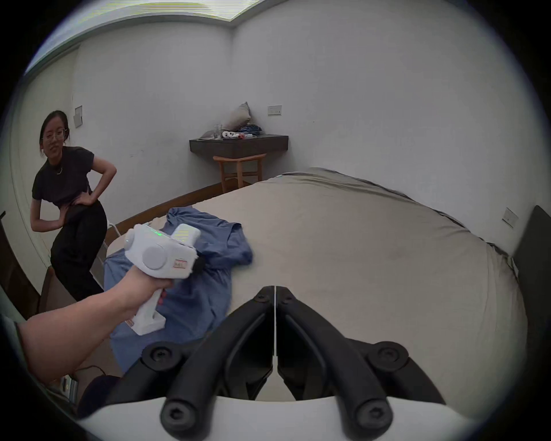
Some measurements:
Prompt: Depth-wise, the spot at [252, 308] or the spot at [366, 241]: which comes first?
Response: spot at [252, 308]

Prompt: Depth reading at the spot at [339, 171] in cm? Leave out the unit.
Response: 119.5

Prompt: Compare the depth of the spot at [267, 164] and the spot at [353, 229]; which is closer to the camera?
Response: spot at [353, 229]

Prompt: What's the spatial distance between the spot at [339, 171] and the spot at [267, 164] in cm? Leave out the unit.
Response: 81.8

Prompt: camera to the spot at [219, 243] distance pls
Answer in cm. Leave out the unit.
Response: 45.1

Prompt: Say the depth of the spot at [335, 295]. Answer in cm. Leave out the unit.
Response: 34.6

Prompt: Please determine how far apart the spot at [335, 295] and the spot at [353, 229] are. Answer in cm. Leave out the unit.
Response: 30.7

